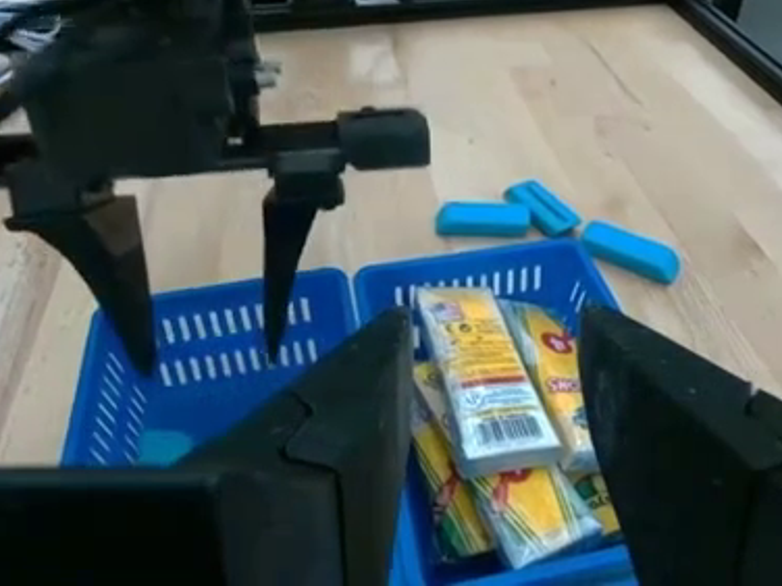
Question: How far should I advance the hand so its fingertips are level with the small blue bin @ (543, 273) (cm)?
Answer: 21.0 cm.

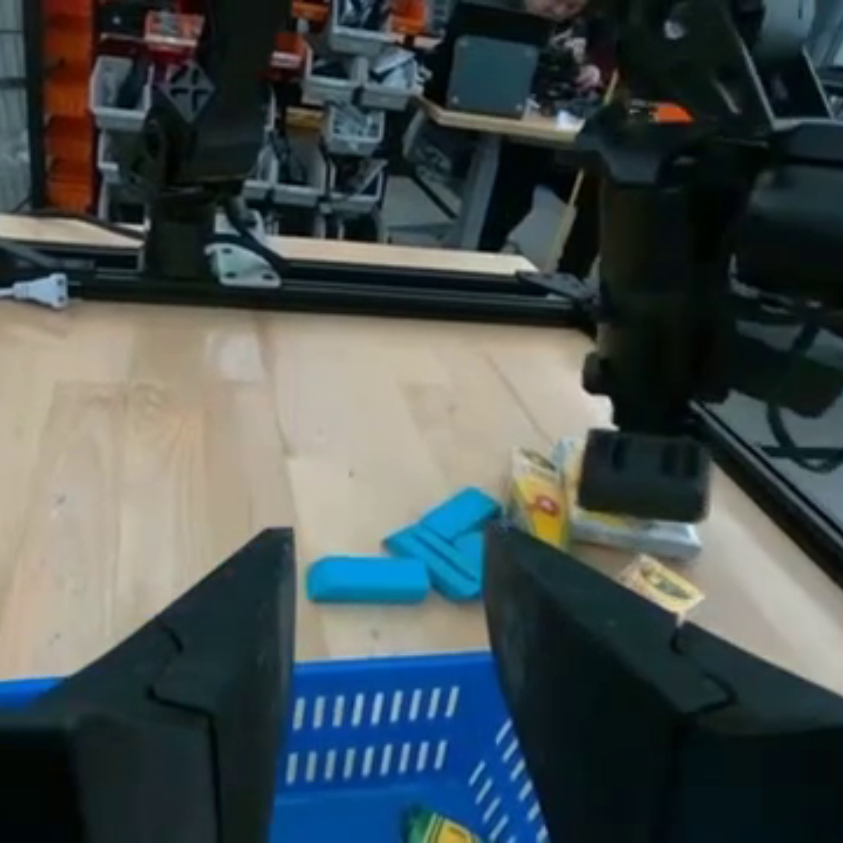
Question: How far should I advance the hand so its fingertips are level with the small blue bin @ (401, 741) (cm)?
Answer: 12.2 cm.

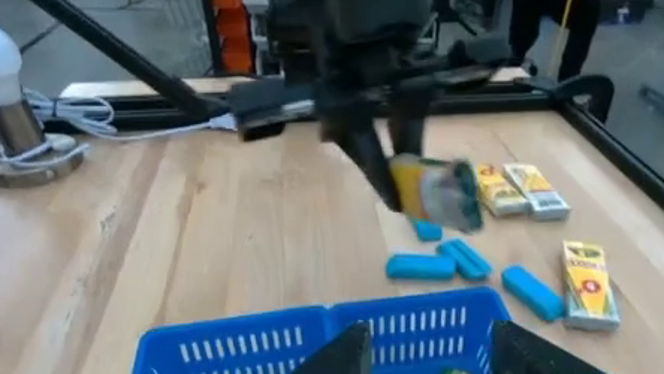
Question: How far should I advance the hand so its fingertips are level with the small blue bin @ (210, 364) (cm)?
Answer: 17.2 cm.

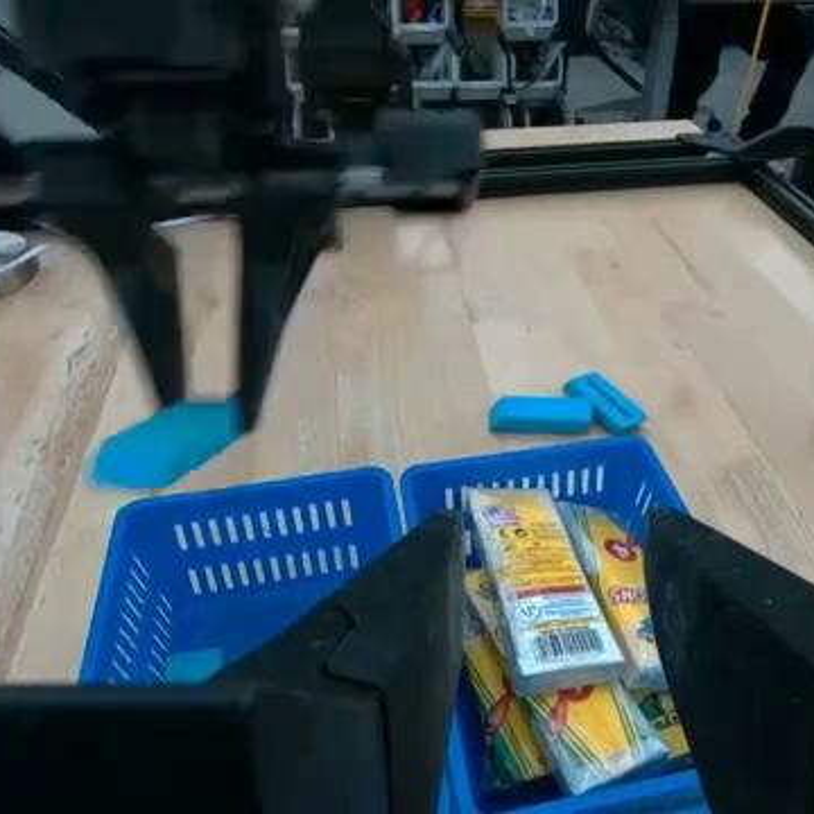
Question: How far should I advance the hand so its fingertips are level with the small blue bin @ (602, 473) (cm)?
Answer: 21.0 cm.

